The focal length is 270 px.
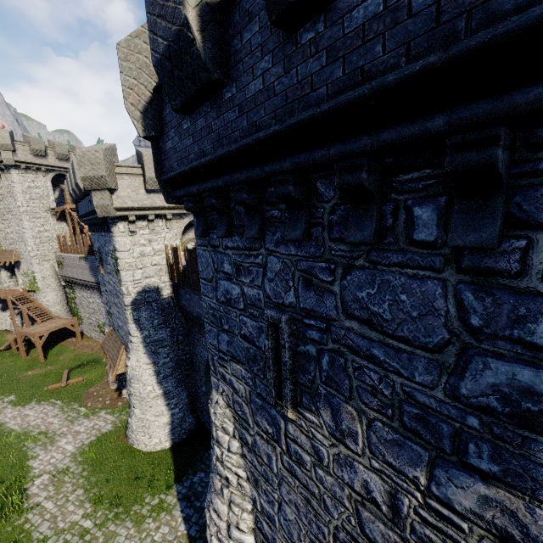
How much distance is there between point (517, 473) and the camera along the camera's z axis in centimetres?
230

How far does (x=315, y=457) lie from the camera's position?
4387 millimetres

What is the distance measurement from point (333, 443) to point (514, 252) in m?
3.43

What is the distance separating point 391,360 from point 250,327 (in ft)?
9.24

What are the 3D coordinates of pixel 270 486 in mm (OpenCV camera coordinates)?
(-27, 4530, 5719)

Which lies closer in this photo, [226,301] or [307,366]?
[307,366]

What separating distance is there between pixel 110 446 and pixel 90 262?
17.9 meters

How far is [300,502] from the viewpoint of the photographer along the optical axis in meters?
4.93

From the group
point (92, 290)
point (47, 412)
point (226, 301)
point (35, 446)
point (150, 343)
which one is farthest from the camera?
point (92, 290)

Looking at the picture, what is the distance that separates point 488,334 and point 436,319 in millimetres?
402

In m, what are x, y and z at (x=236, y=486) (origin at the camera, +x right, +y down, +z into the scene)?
(-0.88, 5.36, 6.77)

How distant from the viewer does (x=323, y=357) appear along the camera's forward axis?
386 centimetres

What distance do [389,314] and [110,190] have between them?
14.9m

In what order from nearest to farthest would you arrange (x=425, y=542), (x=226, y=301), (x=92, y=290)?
(x=425, y=542) → (x=226, y=301) → (x=92, y=290)

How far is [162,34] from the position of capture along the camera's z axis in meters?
3.81

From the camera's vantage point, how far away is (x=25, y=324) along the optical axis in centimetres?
3070

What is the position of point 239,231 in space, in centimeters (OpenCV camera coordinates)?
(-58, -74, 497)

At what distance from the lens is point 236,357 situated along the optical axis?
592 cm

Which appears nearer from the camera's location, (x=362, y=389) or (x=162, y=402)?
(x=362, y=389)

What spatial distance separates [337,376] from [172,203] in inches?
198

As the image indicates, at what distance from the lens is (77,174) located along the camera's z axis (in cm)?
1455

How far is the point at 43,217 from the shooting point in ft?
105

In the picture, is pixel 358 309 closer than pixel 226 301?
Yes
